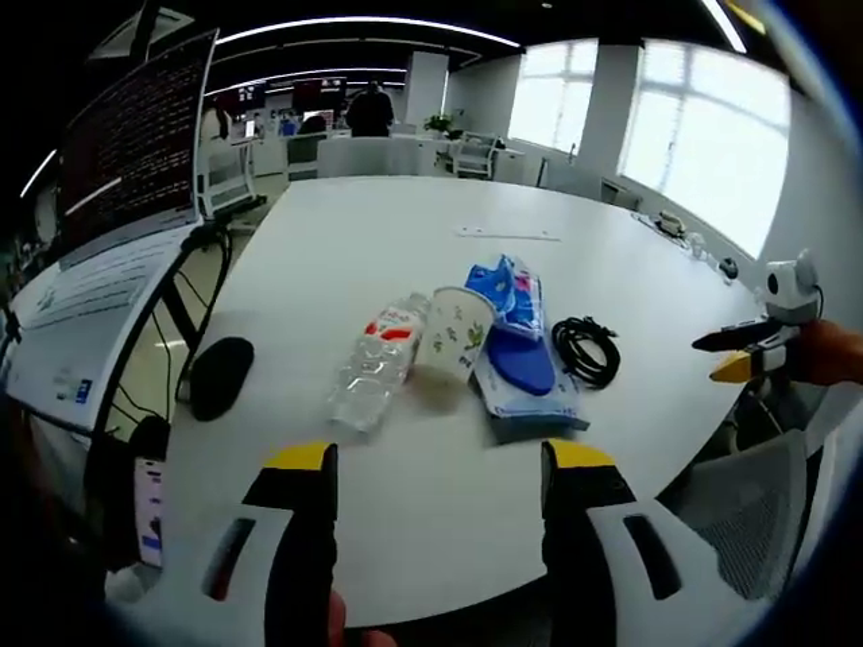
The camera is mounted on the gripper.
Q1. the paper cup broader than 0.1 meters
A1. Nope.

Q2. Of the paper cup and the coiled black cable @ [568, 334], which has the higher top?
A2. The paper cup.

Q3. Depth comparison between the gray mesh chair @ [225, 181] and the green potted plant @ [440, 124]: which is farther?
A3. The green potted plant.

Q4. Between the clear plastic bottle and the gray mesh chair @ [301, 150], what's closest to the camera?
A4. The clear plastic bottle.

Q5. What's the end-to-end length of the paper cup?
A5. 0.088 meters.

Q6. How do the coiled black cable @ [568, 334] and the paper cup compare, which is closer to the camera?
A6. The paper cup.

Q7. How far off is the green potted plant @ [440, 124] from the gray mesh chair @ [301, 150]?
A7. 2.069 meters.

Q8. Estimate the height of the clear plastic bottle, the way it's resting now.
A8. 0.057 meters.

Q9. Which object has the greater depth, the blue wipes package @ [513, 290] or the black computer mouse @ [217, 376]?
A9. The blue wipes package.

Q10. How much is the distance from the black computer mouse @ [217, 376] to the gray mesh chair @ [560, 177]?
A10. 1.957 meters.

